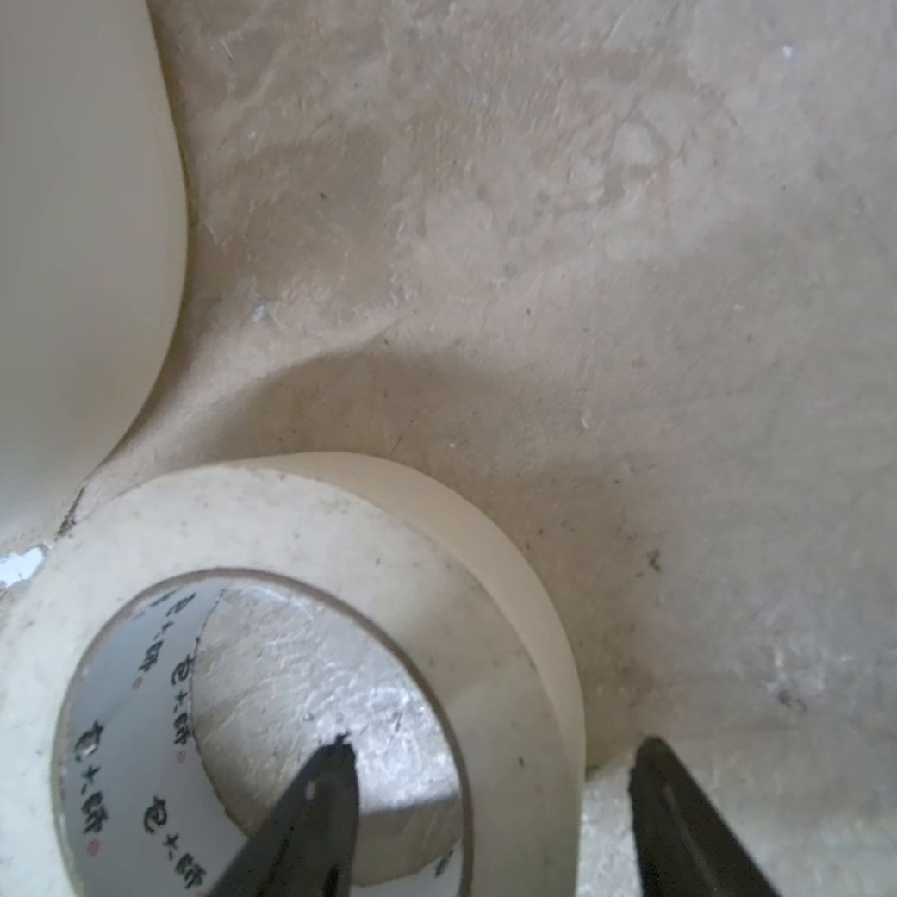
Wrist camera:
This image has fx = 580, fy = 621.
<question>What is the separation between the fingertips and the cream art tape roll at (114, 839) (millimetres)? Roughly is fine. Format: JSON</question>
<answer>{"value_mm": 84}</answer>
